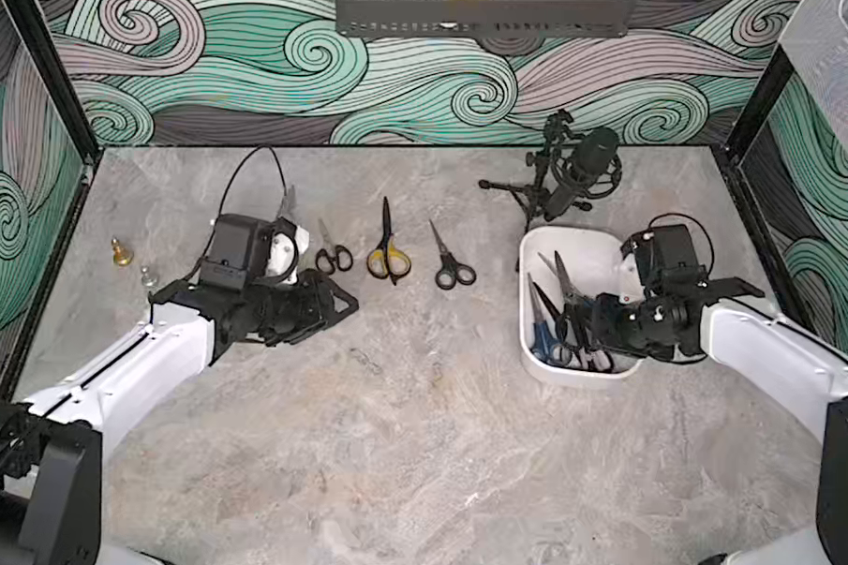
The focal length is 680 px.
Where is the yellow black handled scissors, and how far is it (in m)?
(387, 258), 1.070 m
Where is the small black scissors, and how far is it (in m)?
(329, 257), 1.087 m
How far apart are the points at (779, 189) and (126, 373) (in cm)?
109.0
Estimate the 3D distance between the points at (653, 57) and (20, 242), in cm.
105.8
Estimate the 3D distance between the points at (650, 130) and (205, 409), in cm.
91.0
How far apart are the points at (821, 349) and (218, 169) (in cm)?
94.2
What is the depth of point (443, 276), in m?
1.062
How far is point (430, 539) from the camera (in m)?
0.817
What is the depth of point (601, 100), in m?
1.212
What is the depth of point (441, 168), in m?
1.215
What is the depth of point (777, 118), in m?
1.162
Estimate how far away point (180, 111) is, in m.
1.203
